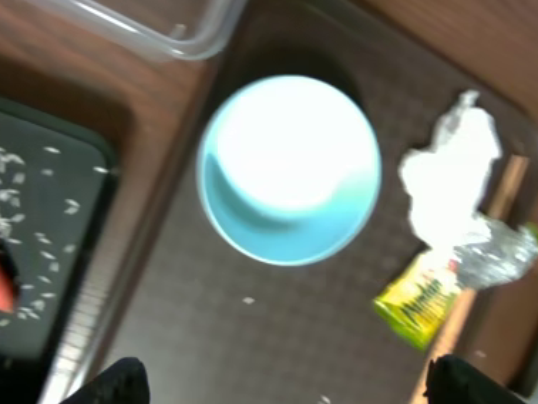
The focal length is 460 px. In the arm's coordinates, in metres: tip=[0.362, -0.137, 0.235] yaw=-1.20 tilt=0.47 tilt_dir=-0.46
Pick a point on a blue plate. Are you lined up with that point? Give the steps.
Blue plate: pixel (293, 239)
Spot straight below the gripper: (166, 215)
Error right in the image: about 0.085 m
Error up in the image: about -0.017 m
Image right, in the arm's axes = (cos(yaw), sin(yaw)) = (cos(-1.20), sin(-1.20)) = (0.362, -0.932)
Image up, in the arm's axes = (-sin(yaw), cos(yaw)) = (0.932, 0.362)
Move = error right * image right + error up * image up = 0.085 * (0.362, -0.932) + (-0.017) * (0.932, 0.362) = (0.015, -0.085) m
New position = tip + move = (0.362, -0.137) + (0.015, -0.085) = (0.377, -0.222) m
Distance to move = sqrt(0.015^2 + (-0.085)^2) = 0.086 m
Lined up (within 0.02 m)? 0.086 >= 0.02, so no
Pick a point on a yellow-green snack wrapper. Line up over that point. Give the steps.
Yellow-green snack wrapper: pixel (414, 303)
Spot straight below the gripper: (166, 215)
Error right in the image: about 0.198 m
Error up in the image: about -0.080 m
Image right, in the arm's axes = (cos(yaw), sin(yaw)) = (cos(-1.20), sin(-1.20)) = (0.362, -0.932)
Image up, in the arm's axes = (-sin(yaw), cos(yaw)) = (0.932, 0.362)
Move = error right * image right + error up * image up = 0.198 * (0.362, -0.932) + (-0.080) * (0.932, 0.362) = (-0.003, -0.213) m
New position = tip + move = (0.362, -0.137) + (-0.003, -0.213) = (0.359, -0.350) m
Distance to move = sqrt((-0.003)^2 + (-0.213)^2) = 0.213 m
Already lined up (within 0.02 m)? 0.213 >= 0.02, so no
